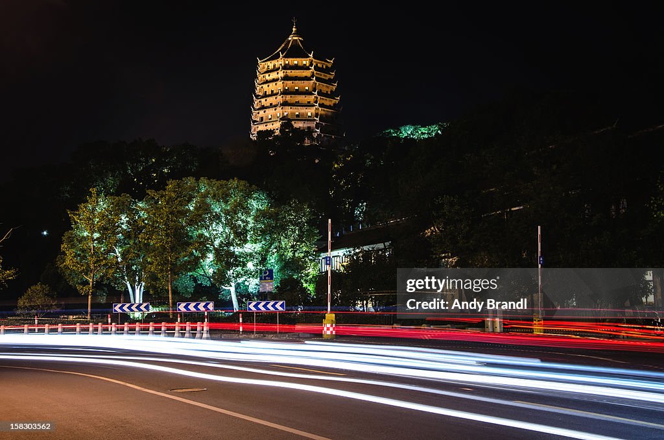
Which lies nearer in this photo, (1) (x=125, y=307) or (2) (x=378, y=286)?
(1) (x=125, y=307)

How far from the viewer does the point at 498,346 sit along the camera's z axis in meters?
27.3

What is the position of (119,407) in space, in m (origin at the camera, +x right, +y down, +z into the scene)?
(-3.54, 3.12, 12.20)

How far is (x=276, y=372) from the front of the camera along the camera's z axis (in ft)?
58.0

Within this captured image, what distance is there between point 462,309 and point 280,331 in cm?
1430

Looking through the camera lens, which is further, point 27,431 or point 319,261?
point 319,261

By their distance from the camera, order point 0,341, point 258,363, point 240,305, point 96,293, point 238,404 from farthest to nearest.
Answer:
point 96,293, point 240,305, point 0,341, point 258,363, point 238,404

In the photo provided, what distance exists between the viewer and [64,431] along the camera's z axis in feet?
32.9

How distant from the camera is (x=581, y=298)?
4250 cm

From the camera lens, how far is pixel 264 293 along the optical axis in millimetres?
61125

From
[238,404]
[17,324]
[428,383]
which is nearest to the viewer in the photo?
[238,404]

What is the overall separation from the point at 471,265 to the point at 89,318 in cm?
2689

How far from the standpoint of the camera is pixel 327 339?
107 ft

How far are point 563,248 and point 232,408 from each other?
3482cm

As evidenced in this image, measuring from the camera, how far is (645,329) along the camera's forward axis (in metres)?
34.8

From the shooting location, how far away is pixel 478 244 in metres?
47.3

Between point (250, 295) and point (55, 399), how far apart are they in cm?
4962

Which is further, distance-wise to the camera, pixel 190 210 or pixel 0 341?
pixel 190 210

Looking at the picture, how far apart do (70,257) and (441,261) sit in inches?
1135

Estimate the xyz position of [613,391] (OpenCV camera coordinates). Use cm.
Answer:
(498, 304, 1297)

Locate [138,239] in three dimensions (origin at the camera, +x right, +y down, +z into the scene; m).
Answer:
(-16.23, 1.60, 61.41)

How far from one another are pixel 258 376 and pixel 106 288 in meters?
65.1

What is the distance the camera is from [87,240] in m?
61.3
